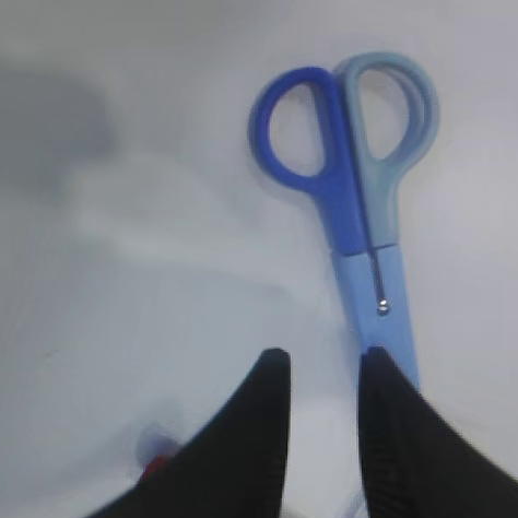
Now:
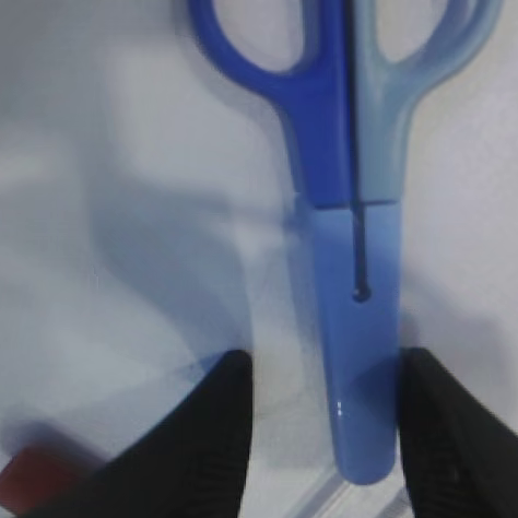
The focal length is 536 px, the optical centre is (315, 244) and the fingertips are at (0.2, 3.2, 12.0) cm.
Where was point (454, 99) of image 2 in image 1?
[421, 180]
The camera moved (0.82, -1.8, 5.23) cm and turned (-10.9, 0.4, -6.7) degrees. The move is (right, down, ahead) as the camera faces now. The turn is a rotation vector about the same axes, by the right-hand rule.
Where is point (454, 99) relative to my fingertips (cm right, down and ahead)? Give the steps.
Same point in image 1: (421, 180)
Lens distortion: small, but the shift is too small to rely on once the turn is undone
Depth by eye ≈ 10.1 cm
Right of the camera = (x − centre x) × depth ÷ focal length = (454 − 315) × 10.1 ÷ 536 = 2.6 cm
Down from the camera = (y − centre y) × depth ÷ focal length = (99 − 244) × 10.1 ÷ 536 = -2.7 cm
From the fingertips = (right, down, depth) − fingertips = (2.6, -2.7, 10.1) − (0.2, 3.2, 12.0) = (2.4, -5.9, -1.9) cm
Would closing now pinch that exact spot? no
